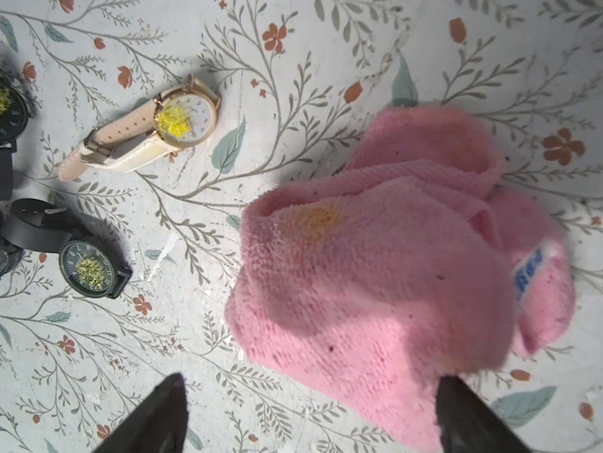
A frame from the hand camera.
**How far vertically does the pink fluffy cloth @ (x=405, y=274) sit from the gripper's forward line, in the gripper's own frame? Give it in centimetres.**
up 2.5

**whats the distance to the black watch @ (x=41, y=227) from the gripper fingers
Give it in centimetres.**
20.8

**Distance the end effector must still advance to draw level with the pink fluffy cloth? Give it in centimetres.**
1.9

